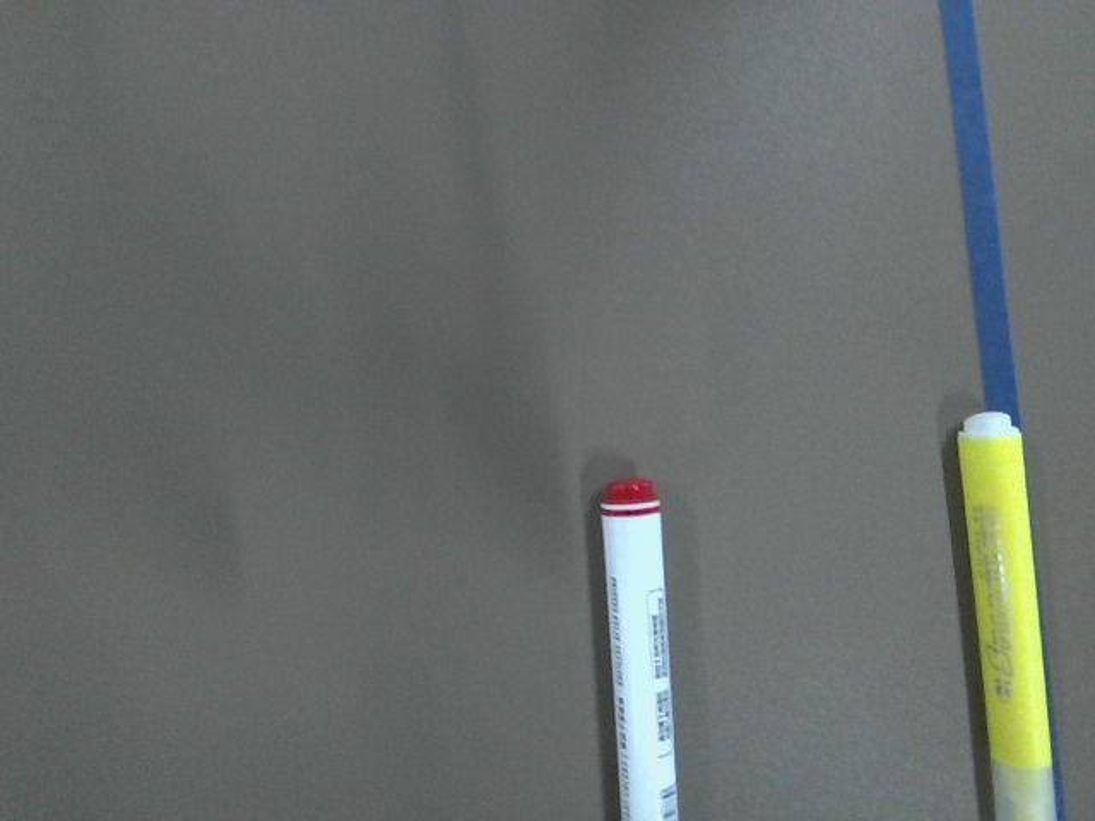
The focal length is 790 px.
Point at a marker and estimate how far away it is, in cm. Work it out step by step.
Position in the image: (628, 503)
Edges: (612, 652), (668, 648)
Apparent span = √((668 − 612)² + (652 − 648)²) = 56 px
Actual span ≈ 1.5 cm
Distance = focal length × actual span ÷ apparent span = 790 × 1.5 ÷ 56 = 21.2 cm
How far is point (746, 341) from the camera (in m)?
0.211
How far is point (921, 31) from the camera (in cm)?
21.7
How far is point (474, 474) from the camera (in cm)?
20.6
